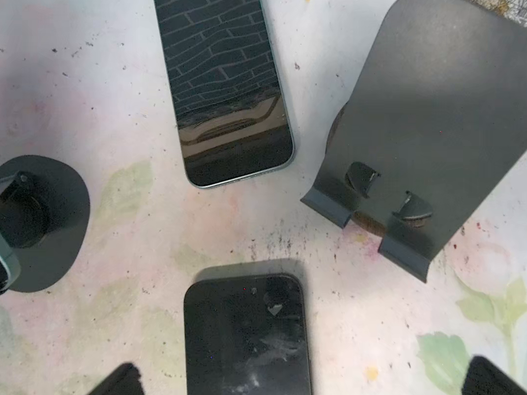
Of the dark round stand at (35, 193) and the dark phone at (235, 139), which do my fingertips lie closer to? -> The dark phone is closer.
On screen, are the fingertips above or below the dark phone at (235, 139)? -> The fingertips appear below the dark phone at (235, 139) in the photo.
